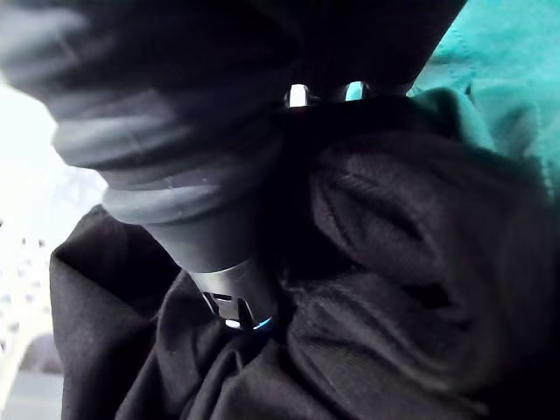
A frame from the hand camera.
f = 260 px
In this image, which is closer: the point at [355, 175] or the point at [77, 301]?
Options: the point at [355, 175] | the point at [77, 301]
the point at [355, 175]
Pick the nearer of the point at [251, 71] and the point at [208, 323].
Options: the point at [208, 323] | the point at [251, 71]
the point at [251, 71]
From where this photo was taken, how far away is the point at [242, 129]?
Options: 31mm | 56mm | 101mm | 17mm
56mm
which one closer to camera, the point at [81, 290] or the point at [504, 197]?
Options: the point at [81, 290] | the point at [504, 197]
the point at [504, 197]
